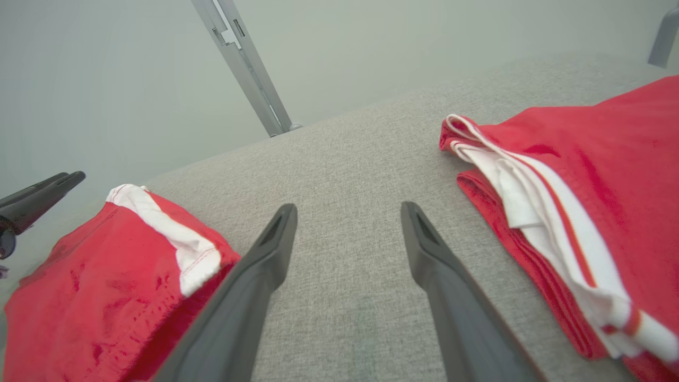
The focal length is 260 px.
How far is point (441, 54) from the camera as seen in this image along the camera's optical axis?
1.938ft

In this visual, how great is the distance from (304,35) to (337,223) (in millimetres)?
525

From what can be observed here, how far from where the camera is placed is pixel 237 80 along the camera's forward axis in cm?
61.5

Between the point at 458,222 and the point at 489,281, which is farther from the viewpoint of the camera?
the point at 458,222

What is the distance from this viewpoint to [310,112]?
67.8 cm

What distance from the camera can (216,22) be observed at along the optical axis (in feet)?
1.752

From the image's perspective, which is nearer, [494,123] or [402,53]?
[494,123]

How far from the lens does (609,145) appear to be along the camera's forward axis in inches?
5.47

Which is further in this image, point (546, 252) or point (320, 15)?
point (320, 15)

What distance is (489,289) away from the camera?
129mm

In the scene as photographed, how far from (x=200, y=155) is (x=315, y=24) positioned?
1.522 ft

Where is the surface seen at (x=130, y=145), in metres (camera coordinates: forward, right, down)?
(0.705, -0.580, -0.124)

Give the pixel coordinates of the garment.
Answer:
[106,276]

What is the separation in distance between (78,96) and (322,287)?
0.836 meters

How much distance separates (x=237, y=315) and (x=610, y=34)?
89.4cm

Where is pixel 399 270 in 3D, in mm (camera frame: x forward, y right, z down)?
(150, 33, 46)

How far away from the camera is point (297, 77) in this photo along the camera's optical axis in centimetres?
62.0

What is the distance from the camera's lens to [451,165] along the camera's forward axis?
0.653 feet
